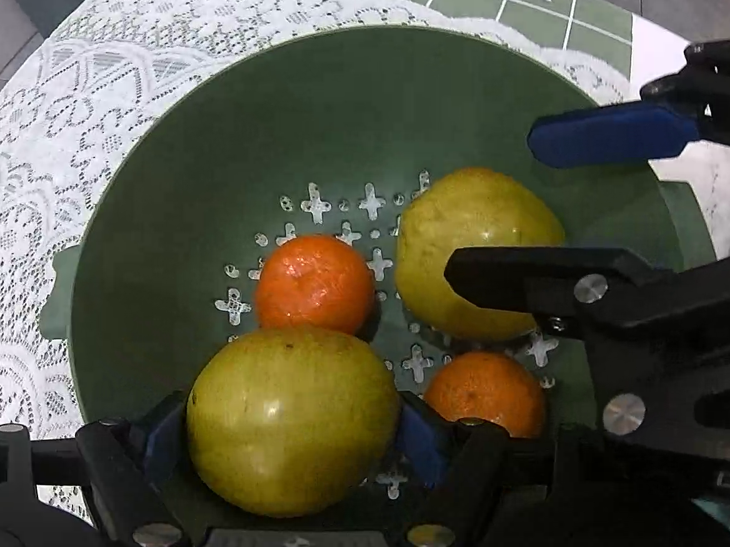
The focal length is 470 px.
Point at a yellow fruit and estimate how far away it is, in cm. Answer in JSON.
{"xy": [292, 414], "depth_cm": 12.1}
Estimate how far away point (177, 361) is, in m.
0.18
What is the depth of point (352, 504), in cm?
17.0
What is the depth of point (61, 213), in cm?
27.3
